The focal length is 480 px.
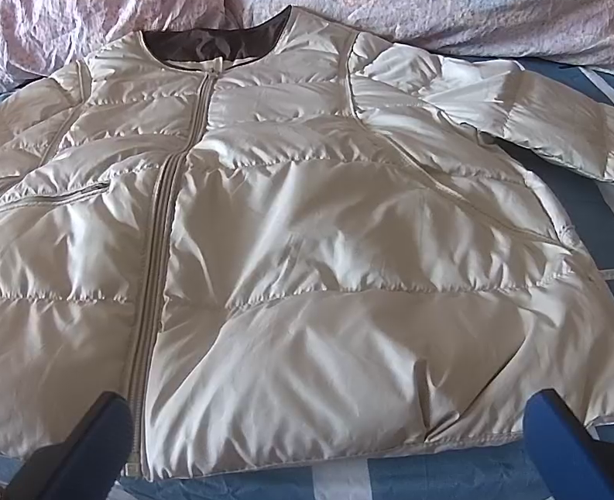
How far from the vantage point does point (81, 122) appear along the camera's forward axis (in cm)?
44.0

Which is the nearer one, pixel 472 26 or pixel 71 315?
pixel 71 315

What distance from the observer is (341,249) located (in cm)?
27.9

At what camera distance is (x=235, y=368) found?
22.0 cm

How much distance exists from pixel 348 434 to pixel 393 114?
11.31 inches

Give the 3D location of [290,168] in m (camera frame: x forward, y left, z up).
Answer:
(0.319, 0.011, 0.055)

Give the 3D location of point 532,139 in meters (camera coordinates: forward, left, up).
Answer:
(0.362, -0.188, 0.095)

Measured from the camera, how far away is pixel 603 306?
9.13 inches

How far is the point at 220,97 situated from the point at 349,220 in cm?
26.2

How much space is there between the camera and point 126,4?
0.55 metres

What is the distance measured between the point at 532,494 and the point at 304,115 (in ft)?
1.14

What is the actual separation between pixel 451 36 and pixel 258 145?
0.37 meters

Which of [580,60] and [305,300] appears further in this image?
[580,60]

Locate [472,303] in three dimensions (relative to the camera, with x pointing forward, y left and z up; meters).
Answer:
(0.260, -0.095, -0.030)

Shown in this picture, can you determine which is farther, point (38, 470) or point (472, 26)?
point (472, 26)

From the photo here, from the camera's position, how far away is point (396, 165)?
334 mm

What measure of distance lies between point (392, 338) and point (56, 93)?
1.690ft

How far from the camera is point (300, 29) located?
0.54 metres

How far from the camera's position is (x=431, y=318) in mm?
239

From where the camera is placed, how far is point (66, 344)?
23.2 centimetres

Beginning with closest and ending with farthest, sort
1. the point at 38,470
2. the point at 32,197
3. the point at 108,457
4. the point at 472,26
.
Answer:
the point at 38,470, the point at 108,457, the point at 32,197, the point at 472,26

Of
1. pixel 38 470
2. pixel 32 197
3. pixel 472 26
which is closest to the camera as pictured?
pixel 38 470

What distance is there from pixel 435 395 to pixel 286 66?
426 millimetres
